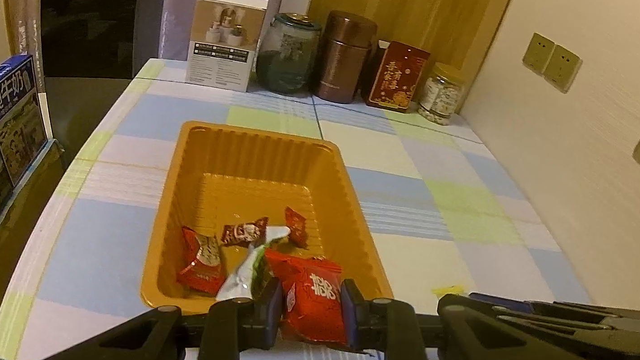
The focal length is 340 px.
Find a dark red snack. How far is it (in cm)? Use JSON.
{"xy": [295, 221], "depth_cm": 39.9}
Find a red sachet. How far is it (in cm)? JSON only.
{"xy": [310, 284], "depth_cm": 14.8}
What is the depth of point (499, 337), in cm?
7.6
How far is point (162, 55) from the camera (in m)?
1.479
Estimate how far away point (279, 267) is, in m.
0.167
